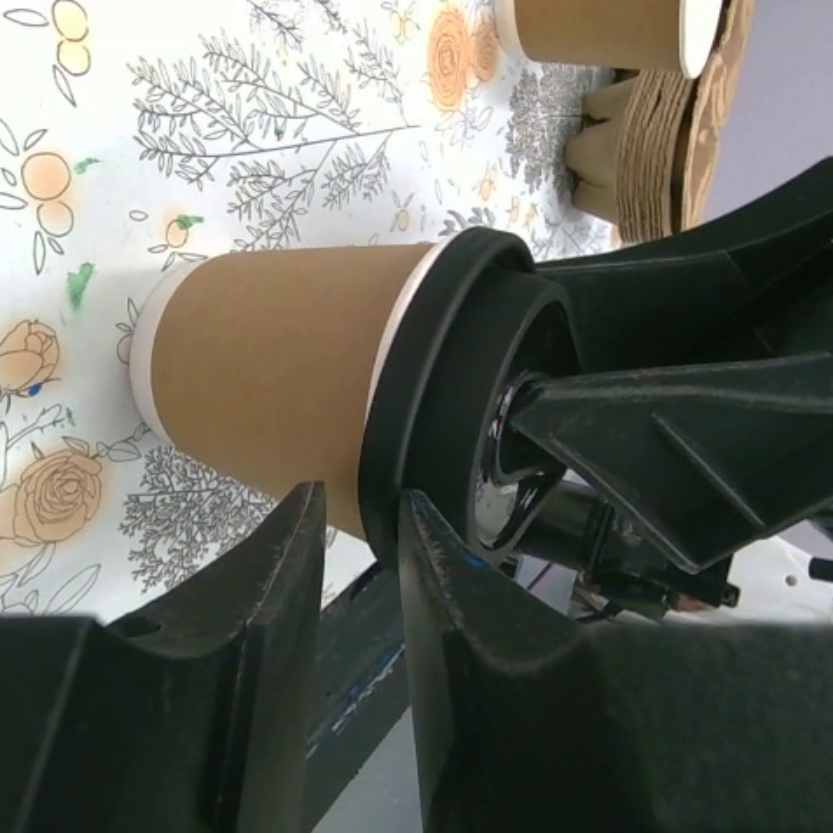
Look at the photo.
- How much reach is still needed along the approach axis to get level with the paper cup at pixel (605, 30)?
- Approximately 0.255 m
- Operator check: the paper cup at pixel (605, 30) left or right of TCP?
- Right
